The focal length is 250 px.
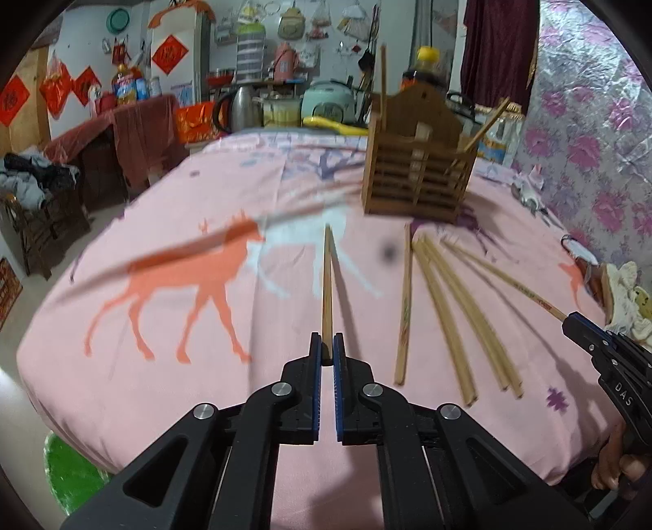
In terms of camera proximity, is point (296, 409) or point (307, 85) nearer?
point (296, 409)

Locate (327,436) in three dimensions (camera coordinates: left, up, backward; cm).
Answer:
(0.0, -9.8, -13.3)

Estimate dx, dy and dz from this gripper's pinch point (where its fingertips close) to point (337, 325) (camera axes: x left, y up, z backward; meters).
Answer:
(-0.008, -0.004, -0.068)

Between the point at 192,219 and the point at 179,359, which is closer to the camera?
the point at 179,359

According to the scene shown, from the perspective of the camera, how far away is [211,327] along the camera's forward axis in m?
0.186

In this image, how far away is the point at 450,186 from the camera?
30.5cm

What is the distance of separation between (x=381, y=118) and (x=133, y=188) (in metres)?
1.776

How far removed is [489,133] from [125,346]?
3.566 ft

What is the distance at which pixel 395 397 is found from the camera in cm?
7.2

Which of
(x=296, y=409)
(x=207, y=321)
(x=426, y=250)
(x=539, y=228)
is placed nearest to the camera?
(x=296, y=409)

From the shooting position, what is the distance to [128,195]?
130.9 centimetres

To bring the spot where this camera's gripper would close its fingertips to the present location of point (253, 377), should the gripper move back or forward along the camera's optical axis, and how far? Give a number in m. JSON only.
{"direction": "forward", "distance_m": 0.029}

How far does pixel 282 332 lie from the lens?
0.188 m

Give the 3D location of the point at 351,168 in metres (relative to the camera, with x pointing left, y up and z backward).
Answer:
(-0.047, 0.213, -0.457)

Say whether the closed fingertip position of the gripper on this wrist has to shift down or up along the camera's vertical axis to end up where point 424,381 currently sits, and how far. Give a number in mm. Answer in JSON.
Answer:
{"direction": "down", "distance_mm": 42}

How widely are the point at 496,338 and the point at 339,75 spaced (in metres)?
2.554

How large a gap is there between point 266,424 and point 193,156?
66.0cm

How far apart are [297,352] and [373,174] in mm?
237

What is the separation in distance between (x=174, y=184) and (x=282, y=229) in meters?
0.283

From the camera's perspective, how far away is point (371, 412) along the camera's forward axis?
0.070m

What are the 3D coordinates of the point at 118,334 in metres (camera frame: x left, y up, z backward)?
(0.187, -0.050, -0.162)

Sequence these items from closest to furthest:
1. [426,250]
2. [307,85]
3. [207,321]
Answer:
[207,321] < [426,250] < [307,85]

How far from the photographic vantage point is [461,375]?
164 mm

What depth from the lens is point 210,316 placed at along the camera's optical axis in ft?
0.634

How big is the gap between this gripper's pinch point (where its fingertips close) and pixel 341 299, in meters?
0.092

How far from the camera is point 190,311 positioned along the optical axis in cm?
19.4

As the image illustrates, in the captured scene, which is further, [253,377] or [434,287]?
[434,287]
